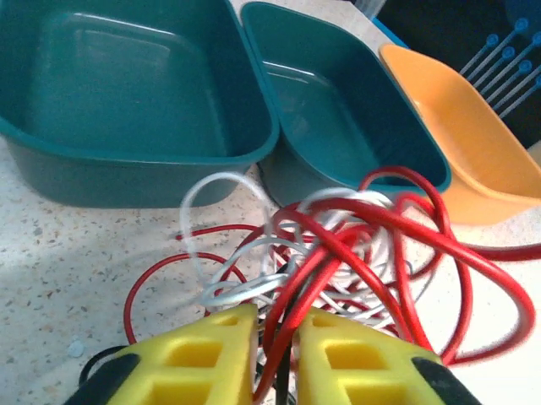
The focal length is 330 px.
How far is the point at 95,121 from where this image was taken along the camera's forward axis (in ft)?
0.798

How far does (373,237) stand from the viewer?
9.2 centimetres

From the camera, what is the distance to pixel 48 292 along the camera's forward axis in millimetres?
171

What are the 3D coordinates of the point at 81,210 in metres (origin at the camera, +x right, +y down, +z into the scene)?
(-0.118, 0.005, 0.204)

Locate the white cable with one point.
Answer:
[226,181]

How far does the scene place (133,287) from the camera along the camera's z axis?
189mm

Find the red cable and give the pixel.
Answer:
(372,219)

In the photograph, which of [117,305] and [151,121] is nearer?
[117,305]

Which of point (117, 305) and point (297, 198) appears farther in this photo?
point (297, 198)

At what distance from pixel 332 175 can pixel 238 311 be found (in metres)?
0.145

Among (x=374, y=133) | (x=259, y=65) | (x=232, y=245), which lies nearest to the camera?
(x=232, y=245)

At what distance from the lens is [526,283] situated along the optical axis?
340 millimetres

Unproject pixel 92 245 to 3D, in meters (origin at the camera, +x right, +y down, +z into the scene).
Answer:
(-0.105, 0.026, 0.194)

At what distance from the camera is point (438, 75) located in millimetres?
457

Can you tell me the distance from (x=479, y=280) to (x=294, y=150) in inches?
9.35

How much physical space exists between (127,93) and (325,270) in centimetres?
25.7

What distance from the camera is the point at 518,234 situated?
1.292ft

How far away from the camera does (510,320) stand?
0.297 m

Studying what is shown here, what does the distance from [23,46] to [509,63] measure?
2.271ft
